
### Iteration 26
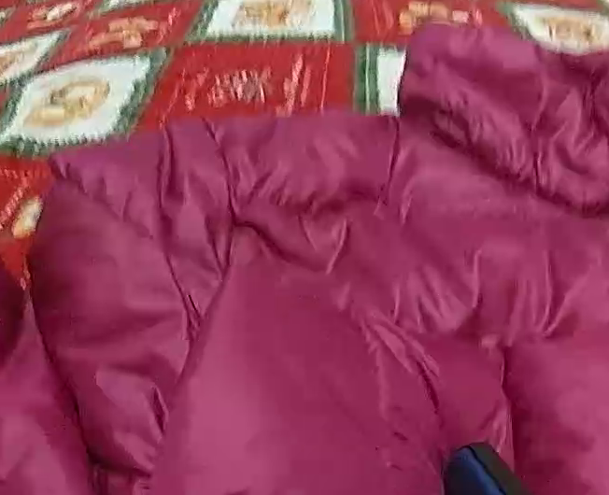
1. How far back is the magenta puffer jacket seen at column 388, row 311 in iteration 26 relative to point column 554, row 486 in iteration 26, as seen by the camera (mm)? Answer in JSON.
{"answer_mm": 32}

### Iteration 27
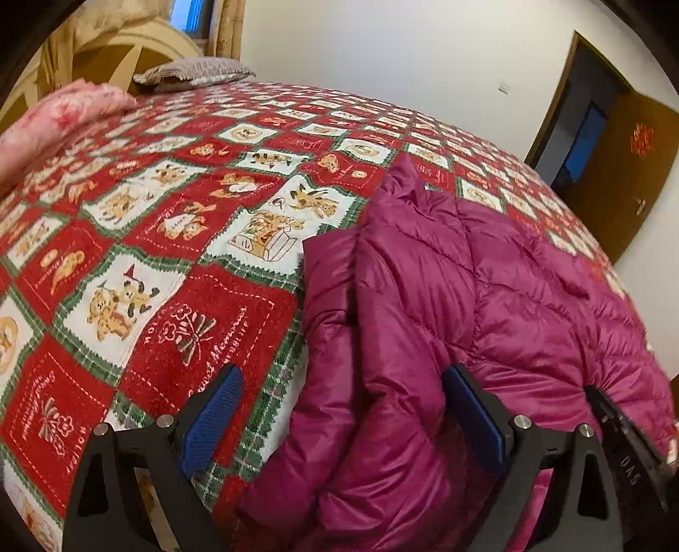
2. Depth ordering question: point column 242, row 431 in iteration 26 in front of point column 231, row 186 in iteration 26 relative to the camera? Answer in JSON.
{"answer": true}
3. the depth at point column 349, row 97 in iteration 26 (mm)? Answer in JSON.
{"answer_mm": 260}
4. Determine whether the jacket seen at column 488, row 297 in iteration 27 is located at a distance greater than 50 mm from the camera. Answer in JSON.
{"answer": true}
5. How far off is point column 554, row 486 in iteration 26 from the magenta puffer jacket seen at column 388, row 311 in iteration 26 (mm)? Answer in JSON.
{"answer_mm": 60}
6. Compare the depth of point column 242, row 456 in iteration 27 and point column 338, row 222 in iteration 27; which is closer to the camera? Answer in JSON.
{"answer": "point column 242, row 456 in iteration 27"}
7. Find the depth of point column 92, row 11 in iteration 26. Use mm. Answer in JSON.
{"answer_mm": 397}
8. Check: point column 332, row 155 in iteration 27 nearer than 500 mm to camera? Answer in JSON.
{"answer": true}
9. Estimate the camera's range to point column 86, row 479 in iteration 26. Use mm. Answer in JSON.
{"answer_mm": 104}
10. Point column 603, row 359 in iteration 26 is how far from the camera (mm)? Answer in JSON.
{"answer_mm": 132}
